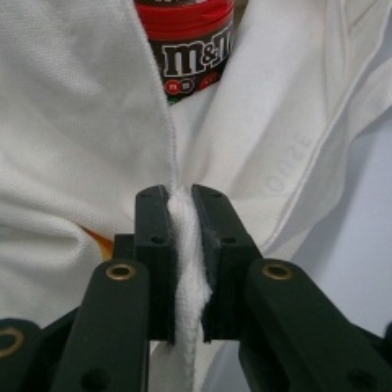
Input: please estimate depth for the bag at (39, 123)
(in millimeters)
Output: 104
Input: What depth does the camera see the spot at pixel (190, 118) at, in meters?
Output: 0.195
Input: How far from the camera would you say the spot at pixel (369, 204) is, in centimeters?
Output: 18.6
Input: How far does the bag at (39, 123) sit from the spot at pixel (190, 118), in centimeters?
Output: 10.4
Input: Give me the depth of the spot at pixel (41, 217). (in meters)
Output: 0.116
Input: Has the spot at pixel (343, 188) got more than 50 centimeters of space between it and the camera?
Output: no
